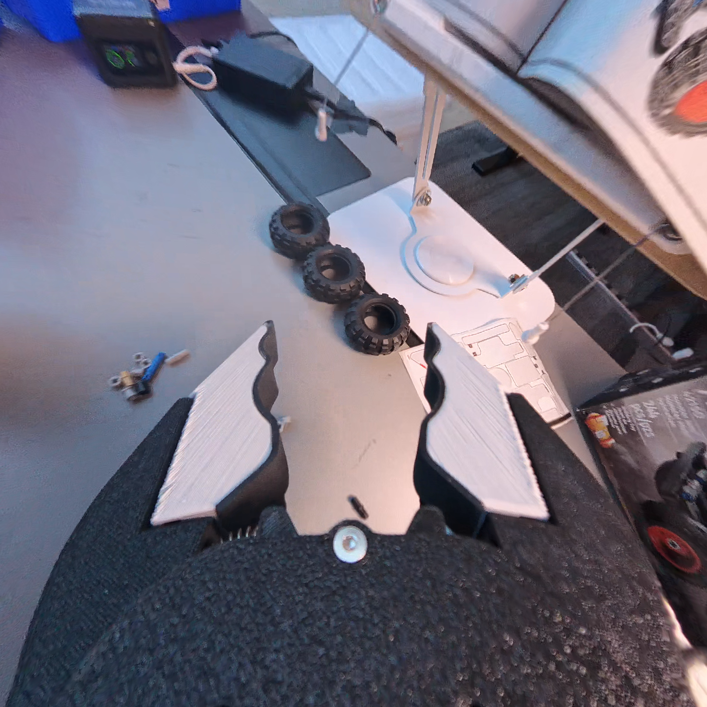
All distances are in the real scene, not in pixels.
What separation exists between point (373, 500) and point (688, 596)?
22.3 centimetres

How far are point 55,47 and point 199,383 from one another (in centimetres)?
45.3

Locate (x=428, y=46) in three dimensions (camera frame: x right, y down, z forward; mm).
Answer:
(39, -158, 153)

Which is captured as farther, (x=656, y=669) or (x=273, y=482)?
(x=273, y=482)

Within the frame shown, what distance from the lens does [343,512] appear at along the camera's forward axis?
0.208 m

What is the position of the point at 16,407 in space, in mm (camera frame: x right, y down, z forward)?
(-225, 36, 198)

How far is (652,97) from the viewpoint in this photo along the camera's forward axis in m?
0.102

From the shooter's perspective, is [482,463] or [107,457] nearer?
[482,463]

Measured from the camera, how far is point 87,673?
39 mm

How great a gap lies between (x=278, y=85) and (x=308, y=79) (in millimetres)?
56

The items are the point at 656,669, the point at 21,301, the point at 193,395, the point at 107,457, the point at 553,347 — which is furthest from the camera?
the point at 553,347

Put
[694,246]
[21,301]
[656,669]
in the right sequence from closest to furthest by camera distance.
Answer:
[656,669], [694,246], [21,301]

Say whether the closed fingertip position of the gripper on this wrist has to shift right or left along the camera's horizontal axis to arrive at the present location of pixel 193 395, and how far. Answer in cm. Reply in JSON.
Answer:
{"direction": "left", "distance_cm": 4.9}

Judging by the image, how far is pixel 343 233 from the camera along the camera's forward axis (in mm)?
305

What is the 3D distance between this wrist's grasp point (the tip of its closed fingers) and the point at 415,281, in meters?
0.168

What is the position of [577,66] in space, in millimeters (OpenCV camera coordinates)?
(84, -108, 111)

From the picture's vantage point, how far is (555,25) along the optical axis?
0.132m

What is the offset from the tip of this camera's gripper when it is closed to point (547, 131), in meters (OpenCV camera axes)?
(0.091, -0.089, -0.014)

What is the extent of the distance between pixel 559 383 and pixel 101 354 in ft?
1.278

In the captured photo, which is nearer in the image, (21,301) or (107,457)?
(107,457)

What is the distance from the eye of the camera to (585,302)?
4.327ft

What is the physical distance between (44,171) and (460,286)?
408mm

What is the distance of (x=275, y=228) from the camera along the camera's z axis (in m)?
0.267

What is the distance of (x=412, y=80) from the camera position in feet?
3.084

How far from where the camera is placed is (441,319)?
0.931 ft

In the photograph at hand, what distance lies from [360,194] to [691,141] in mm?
279

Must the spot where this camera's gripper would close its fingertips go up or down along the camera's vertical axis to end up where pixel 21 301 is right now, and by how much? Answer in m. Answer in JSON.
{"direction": "up", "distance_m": 0.026}
